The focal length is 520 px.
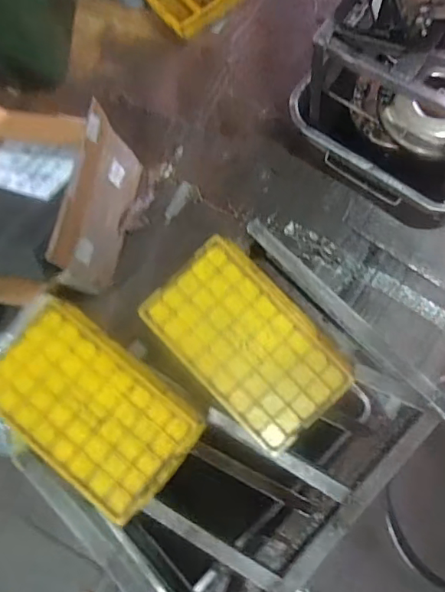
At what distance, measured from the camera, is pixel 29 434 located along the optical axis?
0.936m

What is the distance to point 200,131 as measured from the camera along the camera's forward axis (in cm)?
138.9

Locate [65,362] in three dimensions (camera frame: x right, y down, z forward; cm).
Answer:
(-25.6, 10.6, 94.2)

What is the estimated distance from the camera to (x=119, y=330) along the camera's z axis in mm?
1320

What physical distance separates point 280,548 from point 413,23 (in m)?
1.121

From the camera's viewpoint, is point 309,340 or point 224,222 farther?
point 224,222

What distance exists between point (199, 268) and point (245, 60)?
81.4 centimetres

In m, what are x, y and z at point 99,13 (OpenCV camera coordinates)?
(-0.363, -0.852, 1.534)

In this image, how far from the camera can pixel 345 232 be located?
126.6 cm

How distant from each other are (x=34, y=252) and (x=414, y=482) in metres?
0.945

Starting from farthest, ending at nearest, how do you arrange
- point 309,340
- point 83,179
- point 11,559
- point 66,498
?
point 11,559 → point 83,179 → point 66,498 → point 309,340

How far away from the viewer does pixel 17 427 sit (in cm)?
93.9

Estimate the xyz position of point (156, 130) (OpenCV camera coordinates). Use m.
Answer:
(-0.173, -0.452, 1.398)

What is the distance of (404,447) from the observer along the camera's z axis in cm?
90.0

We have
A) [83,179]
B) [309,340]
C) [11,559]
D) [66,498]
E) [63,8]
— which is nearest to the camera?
[309,340]

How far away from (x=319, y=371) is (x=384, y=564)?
1.870ft

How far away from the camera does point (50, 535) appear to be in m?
1.331

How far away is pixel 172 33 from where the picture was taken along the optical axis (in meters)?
1.400

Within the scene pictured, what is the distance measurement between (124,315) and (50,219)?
33.3 centimetres

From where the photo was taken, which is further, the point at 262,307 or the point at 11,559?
the point at 11,559

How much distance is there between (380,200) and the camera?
4.145 feet

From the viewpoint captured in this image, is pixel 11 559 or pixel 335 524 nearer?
pixel 335 524

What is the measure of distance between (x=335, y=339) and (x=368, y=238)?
29.2 centimetres
